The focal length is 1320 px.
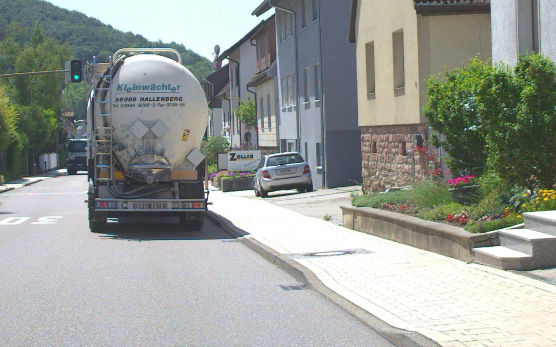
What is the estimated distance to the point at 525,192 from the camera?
16431 millimetres

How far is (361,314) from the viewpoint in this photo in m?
12.6

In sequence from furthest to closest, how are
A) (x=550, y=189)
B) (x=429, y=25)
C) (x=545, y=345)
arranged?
1. (x=429, y=25)
2. (x=550, y=189)
3. (x=545, y=345)

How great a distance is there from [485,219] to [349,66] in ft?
87.2

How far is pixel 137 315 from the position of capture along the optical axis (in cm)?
1273

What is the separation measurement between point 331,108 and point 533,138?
90.0 feet

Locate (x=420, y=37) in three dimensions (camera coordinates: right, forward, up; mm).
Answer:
(3259, 30400, 3090)

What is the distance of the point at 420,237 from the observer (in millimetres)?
19272

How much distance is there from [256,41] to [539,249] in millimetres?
63552

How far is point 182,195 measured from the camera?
27.0 metres

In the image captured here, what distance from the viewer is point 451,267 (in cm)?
1576

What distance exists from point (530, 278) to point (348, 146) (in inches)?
1211

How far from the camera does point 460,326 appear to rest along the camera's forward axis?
10959 mm

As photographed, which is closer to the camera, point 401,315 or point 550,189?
point 401,315

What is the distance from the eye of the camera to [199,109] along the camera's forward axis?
26.7 metres

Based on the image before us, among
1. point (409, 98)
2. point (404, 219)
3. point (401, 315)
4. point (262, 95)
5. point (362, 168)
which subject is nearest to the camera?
point (401, 315)

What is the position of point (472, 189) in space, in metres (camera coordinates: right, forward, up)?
(2.84, 19.33, -0.23)

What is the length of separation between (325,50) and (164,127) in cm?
2117

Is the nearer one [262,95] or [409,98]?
[409,98]

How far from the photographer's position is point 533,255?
14.8 m

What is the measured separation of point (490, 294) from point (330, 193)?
26.5 meters

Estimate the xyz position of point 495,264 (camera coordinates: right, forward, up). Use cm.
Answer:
(250, 1524, -104)

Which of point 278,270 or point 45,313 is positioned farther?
point 278,270
